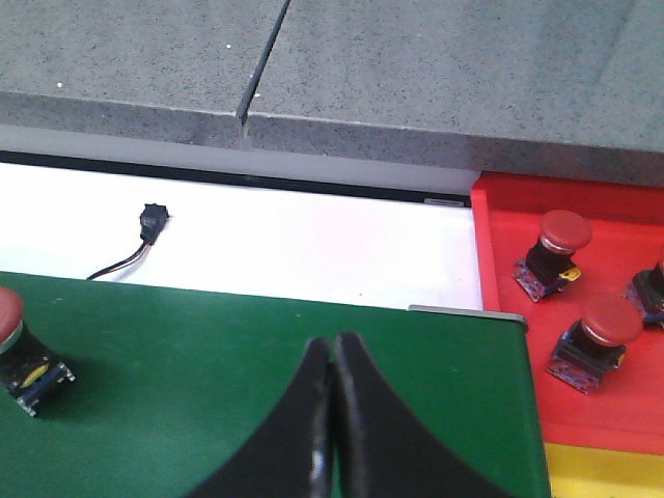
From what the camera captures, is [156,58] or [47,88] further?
[156,58]

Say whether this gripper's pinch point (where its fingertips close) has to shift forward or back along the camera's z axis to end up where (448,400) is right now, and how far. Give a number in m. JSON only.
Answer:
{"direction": "forward", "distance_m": 0.187}

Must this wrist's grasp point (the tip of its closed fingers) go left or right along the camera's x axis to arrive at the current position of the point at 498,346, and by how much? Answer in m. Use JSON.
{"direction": "right", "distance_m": 0.105}

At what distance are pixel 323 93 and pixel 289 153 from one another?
64 millimetres

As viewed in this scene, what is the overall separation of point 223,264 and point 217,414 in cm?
17.8

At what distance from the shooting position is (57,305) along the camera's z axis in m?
0.339

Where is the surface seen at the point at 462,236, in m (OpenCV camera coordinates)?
(0.125, -0.001, 0.479)

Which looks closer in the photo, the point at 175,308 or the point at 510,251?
the point at 175,308

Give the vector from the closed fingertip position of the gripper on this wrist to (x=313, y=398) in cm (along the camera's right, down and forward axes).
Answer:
(-0.5, -0.5, -3.2)

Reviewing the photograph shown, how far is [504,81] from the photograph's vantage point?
1.585 ft

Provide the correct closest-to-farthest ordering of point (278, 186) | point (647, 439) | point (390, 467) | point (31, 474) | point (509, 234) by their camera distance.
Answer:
1. point (390, 467)
2. point (31, 474)
3. point (647, 439)
4. point (509, 234)
5. point (278, 186)

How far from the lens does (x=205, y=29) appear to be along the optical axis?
0.535 m

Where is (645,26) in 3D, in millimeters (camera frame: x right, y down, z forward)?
(347, -231, 563)

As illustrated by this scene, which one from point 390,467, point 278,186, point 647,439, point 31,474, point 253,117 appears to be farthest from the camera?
point 278,186

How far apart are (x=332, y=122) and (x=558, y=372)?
0.264 metres

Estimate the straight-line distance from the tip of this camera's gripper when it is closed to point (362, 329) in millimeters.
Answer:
219

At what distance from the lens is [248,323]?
33.4 centimetres

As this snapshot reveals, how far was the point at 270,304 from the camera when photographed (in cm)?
34.3

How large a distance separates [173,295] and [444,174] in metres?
0.273

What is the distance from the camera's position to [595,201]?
47.3 centimetres

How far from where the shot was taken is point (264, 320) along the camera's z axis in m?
0.336

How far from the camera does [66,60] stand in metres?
0.489

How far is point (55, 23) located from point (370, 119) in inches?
14.03

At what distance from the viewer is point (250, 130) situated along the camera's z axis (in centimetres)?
45.3

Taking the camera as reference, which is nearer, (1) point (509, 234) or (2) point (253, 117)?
(2) point (253, 117)

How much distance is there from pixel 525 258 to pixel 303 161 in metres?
0.219

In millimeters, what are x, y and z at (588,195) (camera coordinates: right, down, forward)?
(237, -38, 469)
